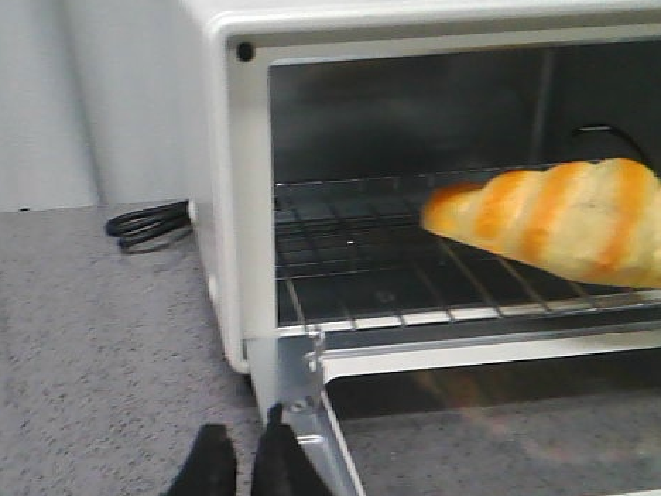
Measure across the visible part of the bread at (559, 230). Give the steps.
True size ≈ 5.9 cm
Edges: (557, 276), (564, 162)
Apparent size = √((564 - 557)² + (276 - 162)²) = 114 px
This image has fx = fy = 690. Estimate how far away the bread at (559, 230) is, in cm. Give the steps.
Distance from the camera = focal length · true size / apparent size = 690 · 5.9 / 114 = 35.7 cm
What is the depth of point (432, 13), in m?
0.290
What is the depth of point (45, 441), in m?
0.359
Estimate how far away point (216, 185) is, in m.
0.314
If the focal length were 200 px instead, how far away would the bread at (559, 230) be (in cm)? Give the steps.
Distance from the camera = focal length · true size / apparent size = 200 · 5.9 / 114 = 10.4 cm
